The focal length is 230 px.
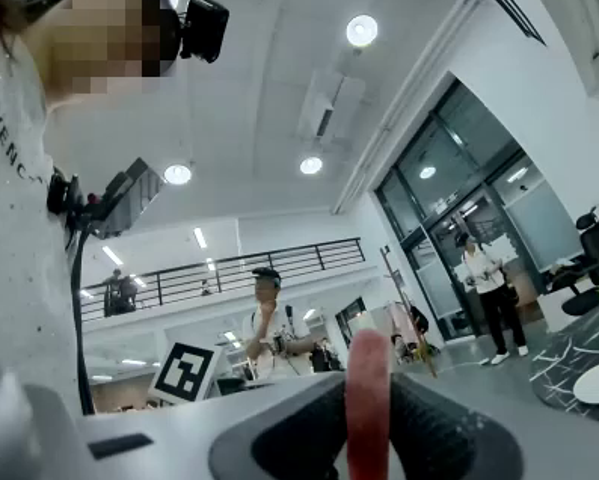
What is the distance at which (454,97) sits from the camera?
3282mm

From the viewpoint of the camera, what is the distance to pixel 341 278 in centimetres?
529.1

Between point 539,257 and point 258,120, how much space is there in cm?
550.4

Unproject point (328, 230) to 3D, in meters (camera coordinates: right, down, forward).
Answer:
(0.735, -0.262, 5.956)

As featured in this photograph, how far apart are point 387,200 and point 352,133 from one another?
1.818 meters

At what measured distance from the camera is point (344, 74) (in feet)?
12.545

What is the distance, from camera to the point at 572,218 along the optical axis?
1554mm

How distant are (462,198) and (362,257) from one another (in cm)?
289.0

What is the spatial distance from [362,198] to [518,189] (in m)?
3.621

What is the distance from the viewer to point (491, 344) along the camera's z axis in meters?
2.478

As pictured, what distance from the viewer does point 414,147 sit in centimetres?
446.3

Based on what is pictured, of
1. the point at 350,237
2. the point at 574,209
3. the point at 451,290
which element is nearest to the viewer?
the point at 574,209

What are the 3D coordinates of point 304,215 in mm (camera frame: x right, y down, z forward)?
(109, -657, 6093)

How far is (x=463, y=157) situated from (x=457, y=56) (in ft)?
6.185

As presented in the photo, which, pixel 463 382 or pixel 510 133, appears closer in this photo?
pixel 463 382

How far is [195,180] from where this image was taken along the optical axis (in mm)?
5011

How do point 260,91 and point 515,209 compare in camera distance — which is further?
point 260,91

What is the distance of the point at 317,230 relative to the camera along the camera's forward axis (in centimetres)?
588.8

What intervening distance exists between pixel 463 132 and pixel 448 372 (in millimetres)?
4145

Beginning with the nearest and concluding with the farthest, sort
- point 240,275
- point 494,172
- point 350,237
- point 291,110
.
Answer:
point 494,172 < point 291,110 < point 240,275 < point 350,237

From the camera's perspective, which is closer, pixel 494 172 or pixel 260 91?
pixel 494 172

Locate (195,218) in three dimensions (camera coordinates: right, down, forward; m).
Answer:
(-2.503, -0.535, 5.554)

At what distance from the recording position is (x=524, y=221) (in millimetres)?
2413
